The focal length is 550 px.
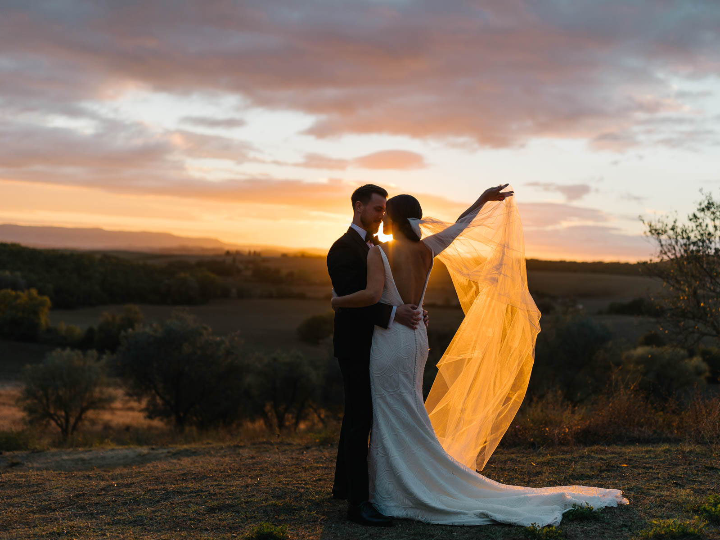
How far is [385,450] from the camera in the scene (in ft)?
15.5

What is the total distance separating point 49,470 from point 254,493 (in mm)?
3466

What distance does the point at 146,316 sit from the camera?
61.6m

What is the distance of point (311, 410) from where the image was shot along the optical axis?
31929 mm

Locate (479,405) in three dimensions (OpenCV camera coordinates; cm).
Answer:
(114, 129, 532)

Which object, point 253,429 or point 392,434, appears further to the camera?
point 253,429

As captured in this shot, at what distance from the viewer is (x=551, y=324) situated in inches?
1295

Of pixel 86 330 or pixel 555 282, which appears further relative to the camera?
pixel 555 282

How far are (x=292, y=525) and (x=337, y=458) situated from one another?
0.82 metres

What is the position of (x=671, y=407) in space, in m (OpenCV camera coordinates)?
(4.79, 2.12, 8.65)

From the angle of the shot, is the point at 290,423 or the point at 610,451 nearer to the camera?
the point at 610,451

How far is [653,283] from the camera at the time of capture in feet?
52.3

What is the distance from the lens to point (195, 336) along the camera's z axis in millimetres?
29483

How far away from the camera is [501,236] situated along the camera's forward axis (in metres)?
5.34

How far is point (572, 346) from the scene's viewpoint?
30956mm

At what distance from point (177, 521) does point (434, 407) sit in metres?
2.54

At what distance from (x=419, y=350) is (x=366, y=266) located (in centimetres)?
88

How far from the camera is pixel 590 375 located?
3013cm

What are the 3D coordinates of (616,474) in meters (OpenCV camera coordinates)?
(2.71, 2.16, 5.91)

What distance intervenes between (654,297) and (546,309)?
133 feet

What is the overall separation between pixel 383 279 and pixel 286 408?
26635 millimetres

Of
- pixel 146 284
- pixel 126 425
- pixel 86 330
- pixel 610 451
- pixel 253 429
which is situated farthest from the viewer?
pixel 146 284

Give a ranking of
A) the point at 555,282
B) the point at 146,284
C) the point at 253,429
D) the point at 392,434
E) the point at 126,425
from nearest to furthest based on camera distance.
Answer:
the point at 392,434, the point at 253,429, the point at 126,425, the point at 555,282, the point at 146,284
